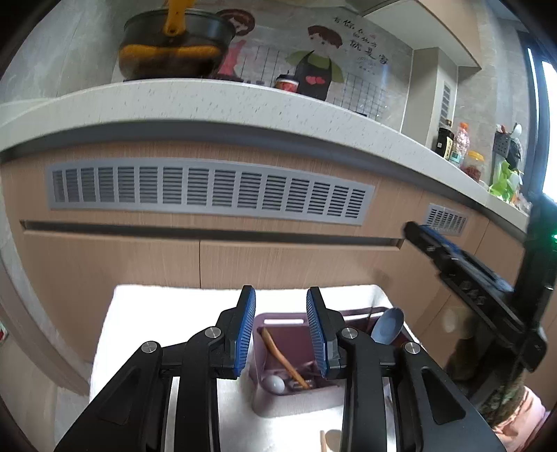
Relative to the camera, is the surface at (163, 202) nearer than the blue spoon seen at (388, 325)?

no

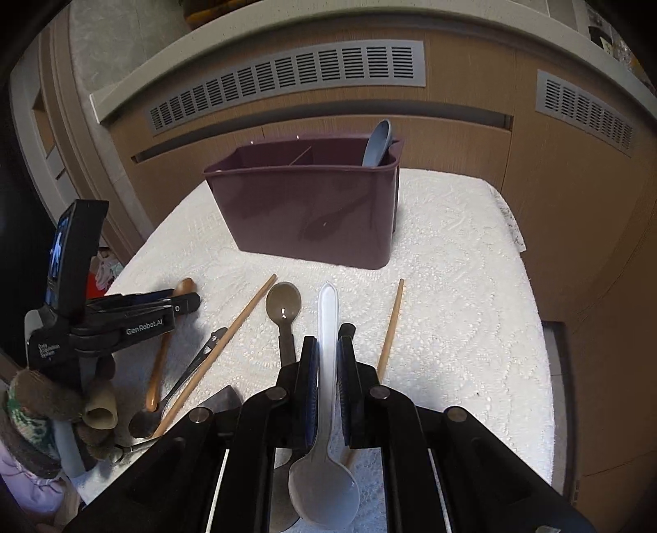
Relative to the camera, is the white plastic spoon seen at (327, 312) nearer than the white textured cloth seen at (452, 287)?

yes

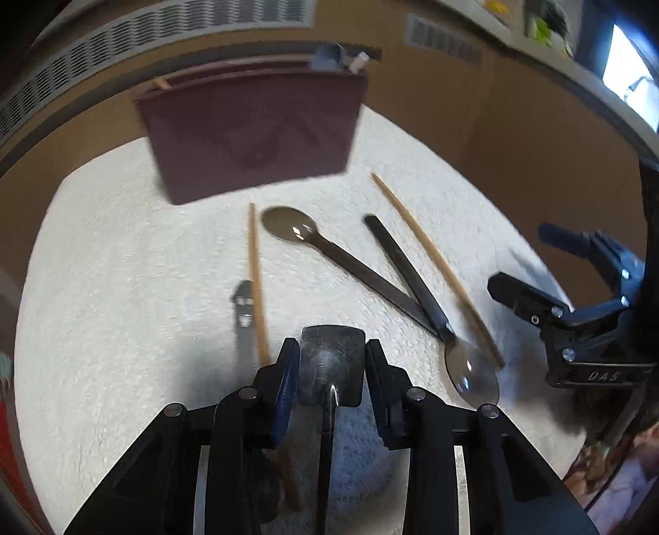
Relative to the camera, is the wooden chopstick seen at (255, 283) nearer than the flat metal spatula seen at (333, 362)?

no

